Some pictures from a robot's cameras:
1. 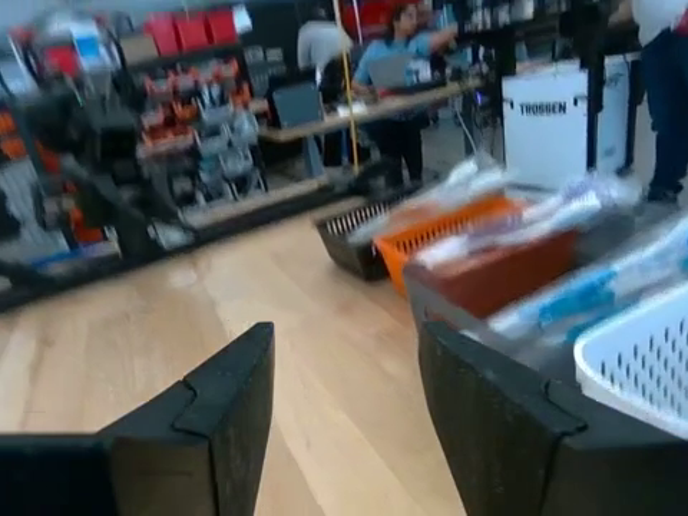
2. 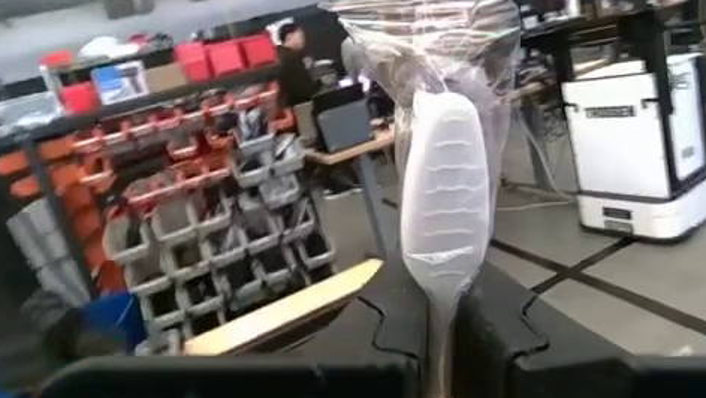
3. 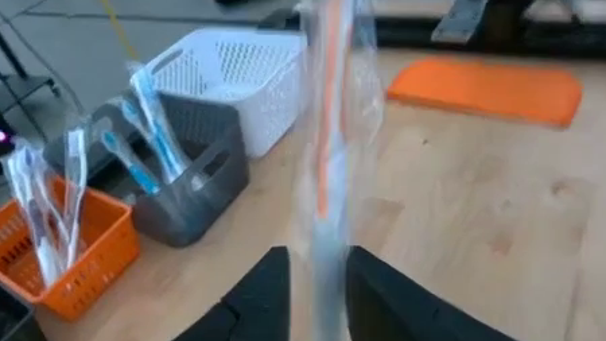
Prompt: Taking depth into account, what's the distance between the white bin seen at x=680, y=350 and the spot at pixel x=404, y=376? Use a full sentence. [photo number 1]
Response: As the crow flies, the white bin seen at x=680, y=350 to the spot at pixel x=404, y=376 is 16.9 cm.

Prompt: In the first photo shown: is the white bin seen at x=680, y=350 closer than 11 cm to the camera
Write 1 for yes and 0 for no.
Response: 0

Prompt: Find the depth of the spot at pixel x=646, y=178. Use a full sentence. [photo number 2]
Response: Relative to the camera, the spot at pixel x=646, y=178 sits at a depth of 207.3 cm.

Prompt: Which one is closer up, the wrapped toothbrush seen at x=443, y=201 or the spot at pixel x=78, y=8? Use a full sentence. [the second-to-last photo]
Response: The wrapped toothbrush seen at x=443, y=201 and the spot at pixel x=78, y=8 differ in depth, and the closer of them is the wrapped toothbrush seen at x=443, y=201.

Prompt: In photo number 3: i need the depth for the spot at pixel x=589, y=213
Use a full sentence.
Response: From the lens, the spot at pixel x=589, y=213 is about 37.0 cm away.

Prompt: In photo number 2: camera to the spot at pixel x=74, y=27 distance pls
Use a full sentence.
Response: The scene depth at the spot at pixel x=74, y=27 is 413.1 cm.

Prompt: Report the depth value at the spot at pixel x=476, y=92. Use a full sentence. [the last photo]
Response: The z-distance from the camera to the spot at pixel x=476, y=92 is 52.2 cm.

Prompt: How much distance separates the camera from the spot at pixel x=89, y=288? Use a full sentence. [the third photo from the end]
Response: The spot at pixel x=89, y=288 sits 63.0 cm from the camera.

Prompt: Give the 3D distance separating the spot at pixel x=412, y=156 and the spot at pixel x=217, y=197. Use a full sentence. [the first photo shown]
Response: As the crow flies, the spot at pixel x=412, y=156 to the spot at pixel x=217, y=197 is 153.2 cm.

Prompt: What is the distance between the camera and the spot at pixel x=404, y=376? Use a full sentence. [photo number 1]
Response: The spot at pixel x=404, y=376 lies at roughly 35.9 cm from the camera.

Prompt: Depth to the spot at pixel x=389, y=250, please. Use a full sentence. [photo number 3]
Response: The depth of the spot at pixel x=389, y=250 is 37.6 cm.

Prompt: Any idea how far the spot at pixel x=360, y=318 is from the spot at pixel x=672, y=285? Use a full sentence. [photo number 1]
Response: The vector from the spot at pixel x=360, y=318 to the spot at pixel x=672, y=285 has a length of 23.9 cm.

